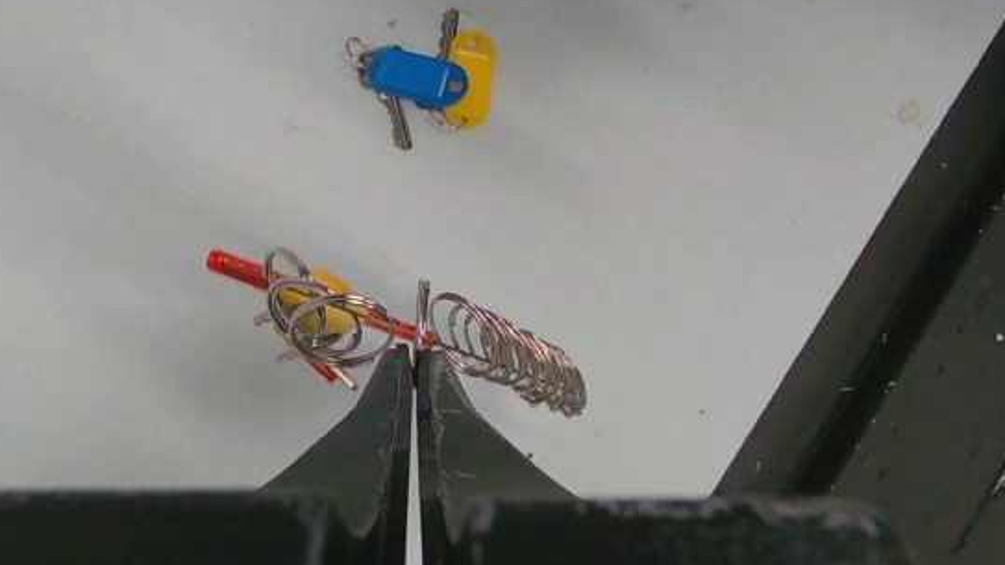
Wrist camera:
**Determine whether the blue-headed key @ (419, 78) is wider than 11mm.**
yep

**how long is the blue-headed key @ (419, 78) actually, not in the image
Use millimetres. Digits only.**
49

